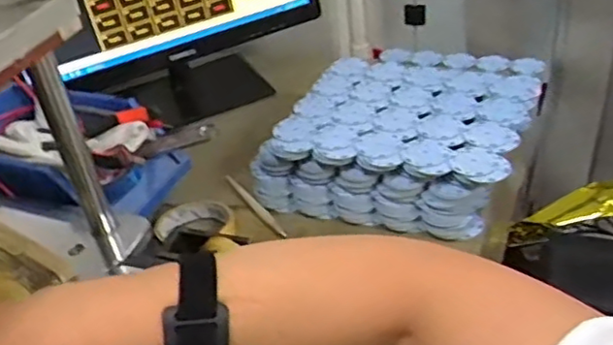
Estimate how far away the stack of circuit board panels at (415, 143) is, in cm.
75.6
